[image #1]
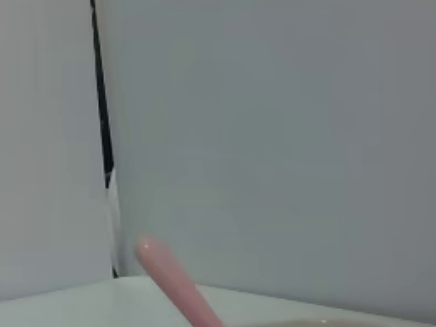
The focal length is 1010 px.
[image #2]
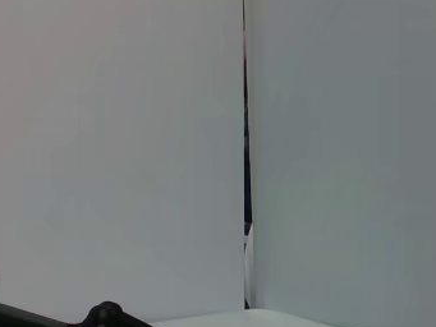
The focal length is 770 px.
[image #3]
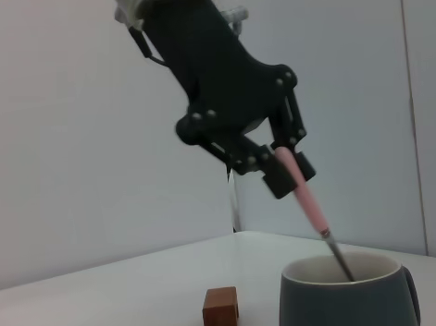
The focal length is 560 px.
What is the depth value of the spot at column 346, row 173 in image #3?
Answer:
78.8 cm, roughly.
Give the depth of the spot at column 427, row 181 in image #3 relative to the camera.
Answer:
67.6 cm from the camera.
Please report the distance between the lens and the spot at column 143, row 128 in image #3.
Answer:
That's 92.8 cm.
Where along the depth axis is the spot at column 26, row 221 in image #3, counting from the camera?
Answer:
Depth: 83.6 cm.
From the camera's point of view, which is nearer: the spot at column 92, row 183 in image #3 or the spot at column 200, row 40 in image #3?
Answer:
The nearer one is the spot at column 200, row 40 in image #3.
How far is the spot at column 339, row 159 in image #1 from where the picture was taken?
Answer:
Roughly 78.0 cm.
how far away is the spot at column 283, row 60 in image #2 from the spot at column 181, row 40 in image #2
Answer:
They're about 12.5 cm apart.
